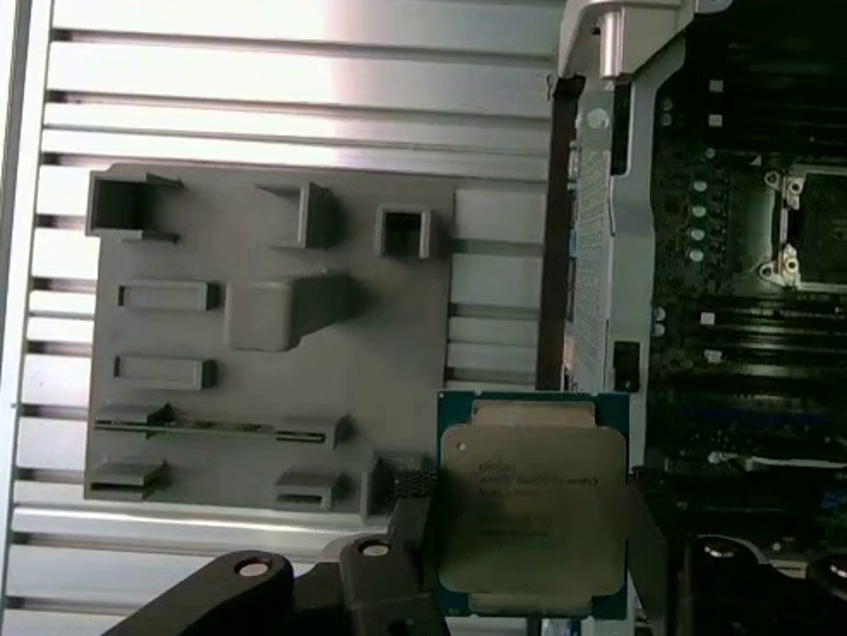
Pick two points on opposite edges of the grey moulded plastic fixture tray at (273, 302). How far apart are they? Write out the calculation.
Real size ≈ 21.6 cm
Opposite edges: (96, 328), (444, 348)
Apparent size = √((444 − 96)² + (348 − 328)²) = 349 px
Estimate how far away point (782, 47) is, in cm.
35.5
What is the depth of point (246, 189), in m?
0.42
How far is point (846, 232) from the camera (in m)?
0.40
